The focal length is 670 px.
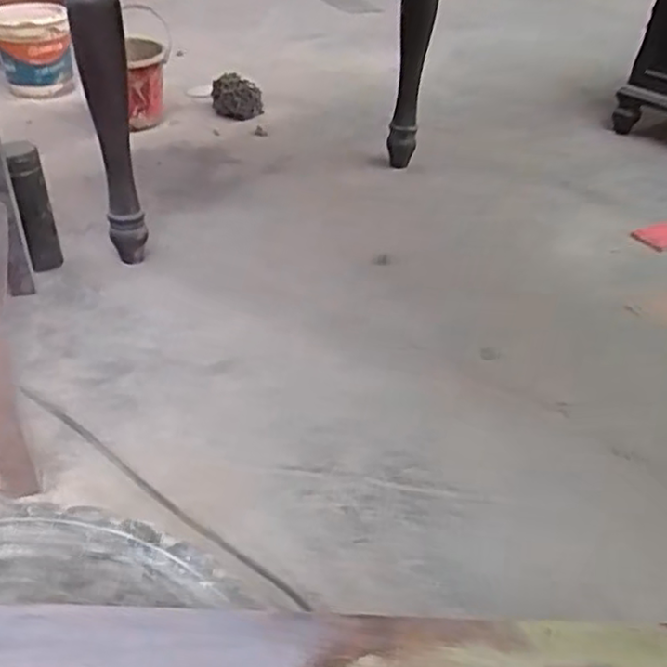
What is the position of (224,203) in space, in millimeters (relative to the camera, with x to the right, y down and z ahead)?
(-235, -276, 1439)

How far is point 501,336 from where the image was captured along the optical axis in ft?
3.528

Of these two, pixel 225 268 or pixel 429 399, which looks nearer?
pixel 429 399

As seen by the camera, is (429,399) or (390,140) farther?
(390,140)

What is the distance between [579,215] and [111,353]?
0.943 metres

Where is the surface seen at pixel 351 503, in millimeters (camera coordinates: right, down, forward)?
(21, 208, 813)

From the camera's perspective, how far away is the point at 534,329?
1093 millimetres

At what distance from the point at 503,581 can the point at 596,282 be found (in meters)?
0.638

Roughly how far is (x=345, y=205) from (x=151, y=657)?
3.778ft

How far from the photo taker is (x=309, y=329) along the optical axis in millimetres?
1107

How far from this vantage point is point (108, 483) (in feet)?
2.709

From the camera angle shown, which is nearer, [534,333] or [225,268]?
[534,333]

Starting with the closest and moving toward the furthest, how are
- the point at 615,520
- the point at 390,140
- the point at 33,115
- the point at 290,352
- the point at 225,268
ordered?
the point at 615,520
the point at 290,352
the point at 225,268
the point at 390,140
the point at 33,115

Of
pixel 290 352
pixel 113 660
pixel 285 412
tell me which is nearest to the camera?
pixel 113 660

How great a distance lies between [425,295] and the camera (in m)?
1.177

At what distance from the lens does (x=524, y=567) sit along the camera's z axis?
76.1cm

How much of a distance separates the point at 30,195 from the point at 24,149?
0.249ft

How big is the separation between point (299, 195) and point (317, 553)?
3.059 feet

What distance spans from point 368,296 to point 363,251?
141mm

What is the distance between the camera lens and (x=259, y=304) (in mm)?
1158

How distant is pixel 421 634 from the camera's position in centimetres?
48.4

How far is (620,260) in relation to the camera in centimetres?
128.7

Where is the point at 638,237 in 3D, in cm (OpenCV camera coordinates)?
(59.2, -18.6, 136.3)
